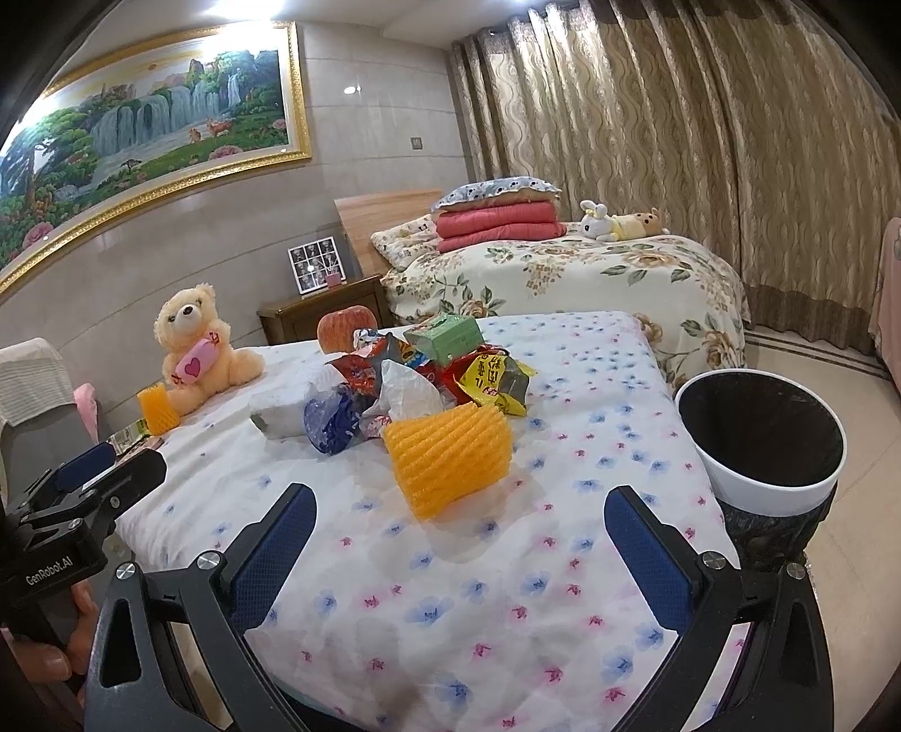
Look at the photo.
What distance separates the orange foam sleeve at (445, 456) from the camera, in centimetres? 19.4 centimetres
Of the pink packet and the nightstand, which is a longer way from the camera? the nightstand
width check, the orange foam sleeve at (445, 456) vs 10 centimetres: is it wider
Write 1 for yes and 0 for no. 0
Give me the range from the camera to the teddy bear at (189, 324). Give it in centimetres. 44.0 centimetres
